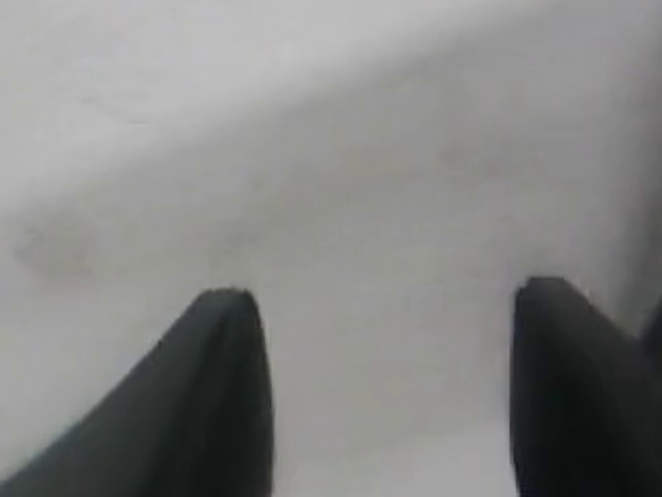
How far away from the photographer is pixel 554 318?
0.104 meters

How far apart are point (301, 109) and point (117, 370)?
7.2 centimetres

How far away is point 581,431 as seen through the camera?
91 mm

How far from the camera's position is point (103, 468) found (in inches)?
3.20

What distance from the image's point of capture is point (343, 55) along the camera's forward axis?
18.0cm

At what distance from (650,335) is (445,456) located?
49 mm

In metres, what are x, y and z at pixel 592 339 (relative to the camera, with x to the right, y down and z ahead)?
(0.025, 0.009, 0.100)

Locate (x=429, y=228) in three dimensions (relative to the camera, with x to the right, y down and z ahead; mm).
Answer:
(18, -4, 192)

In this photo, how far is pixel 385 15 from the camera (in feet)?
0.576

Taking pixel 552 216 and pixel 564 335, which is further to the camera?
pixel 552 216

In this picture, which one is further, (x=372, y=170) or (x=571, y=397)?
(x=372, y=170)

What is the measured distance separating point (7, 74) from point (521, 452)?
0.410ft

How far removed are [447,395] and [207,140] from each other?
0.227 ft

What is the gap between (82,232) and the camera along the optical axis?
20.7cm

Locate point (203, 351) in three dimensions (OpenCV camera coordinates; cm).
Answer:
(-1.2, 1.0, 10.0)

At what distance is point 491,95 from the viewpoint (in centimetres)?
17.8

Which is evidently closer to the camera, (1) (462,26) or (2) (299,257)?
(1) (462,26)

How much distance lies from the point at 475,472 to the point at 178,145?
89mm

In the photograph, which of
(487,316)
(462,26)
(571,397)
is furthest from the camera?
(487,316)

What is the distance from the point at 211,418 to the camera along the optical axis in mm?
97

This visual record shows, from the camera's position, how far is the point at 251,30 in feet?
0.595

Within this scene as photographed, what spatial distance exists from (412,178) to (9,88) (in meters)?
0.078

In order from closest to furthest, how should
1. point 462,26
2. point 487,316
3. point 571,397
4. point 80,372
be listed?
point 571,397 < point 462,26 < point 487,316 < point 80,372
